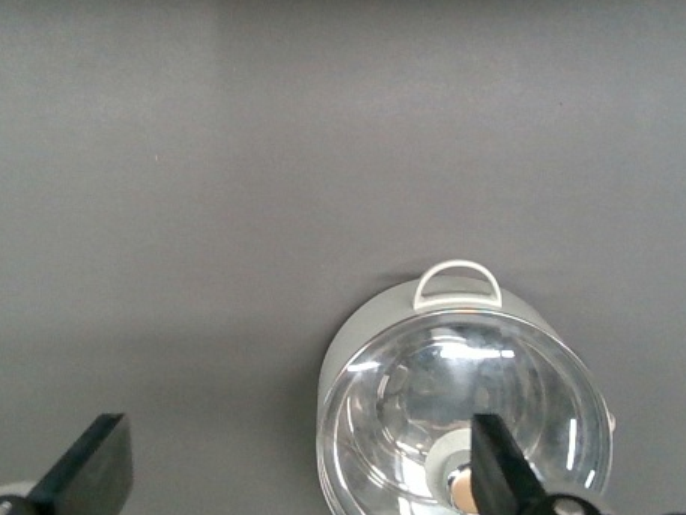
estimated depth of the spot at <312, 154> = 57.1cm
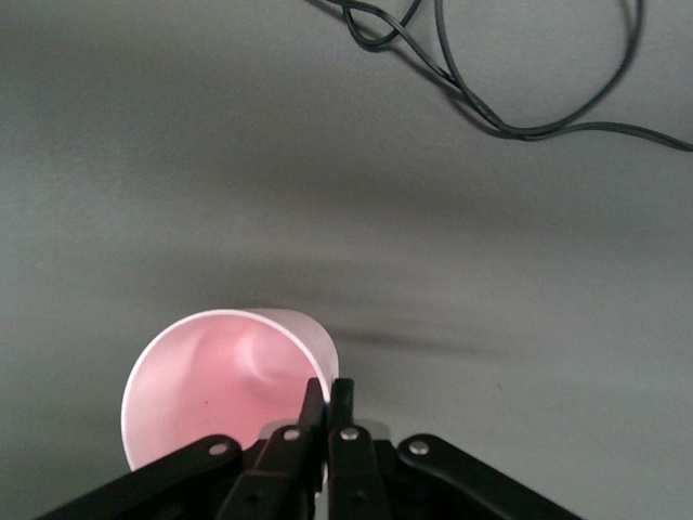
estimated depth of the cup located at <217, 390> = 19.1cm
